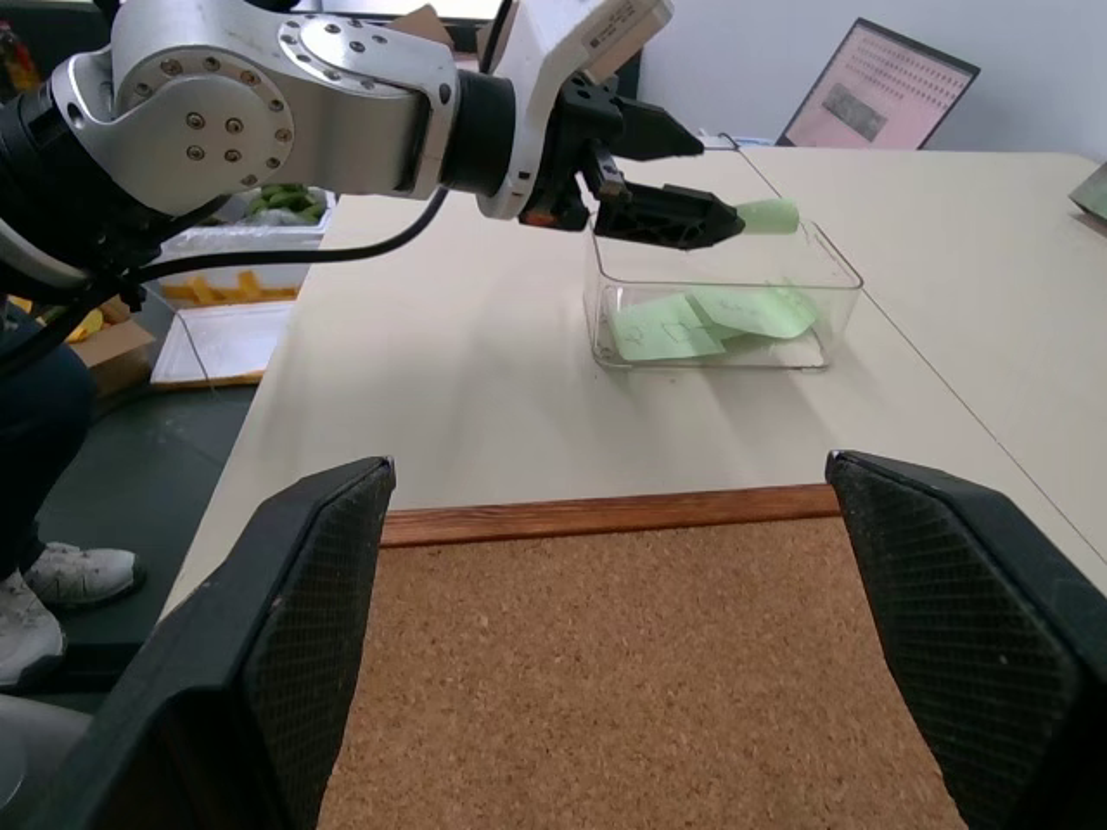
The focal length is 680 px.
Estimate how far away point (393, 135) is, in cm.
25.8
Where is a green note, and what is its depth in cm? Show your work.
Location: (779, 312)
Endpoints: (752, 289), (752, 332)
Size in pixels = 332 − 289 = 43 px
Physical size ≈ 2.7 cm
Depth = focal length × physical size / size in pixels = 680 × 2.7 / 43 = 42.7 cm
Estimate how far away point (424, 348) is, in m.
0.39
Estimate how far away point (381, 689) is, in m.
0.22
